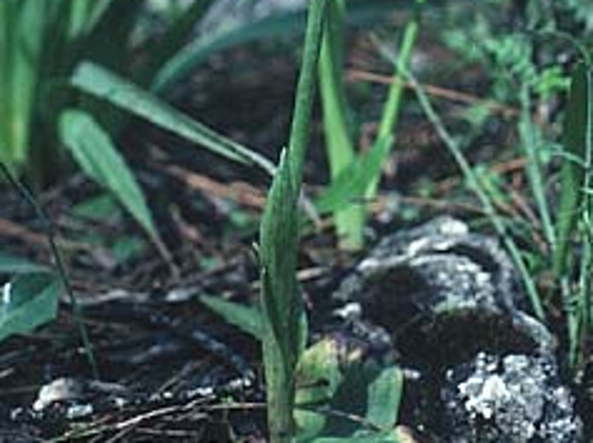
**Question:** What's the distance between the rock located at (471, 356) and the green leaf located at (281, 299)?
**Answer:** 6.9 centimeters

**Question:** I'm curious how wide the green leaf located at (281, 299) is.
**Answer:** 1.0 centimeters

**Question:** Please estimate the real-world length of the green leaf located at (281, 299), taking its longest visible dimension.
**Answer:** 7.2 centimeters

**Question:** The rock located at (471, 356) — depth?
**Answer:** 64.1 centimeters

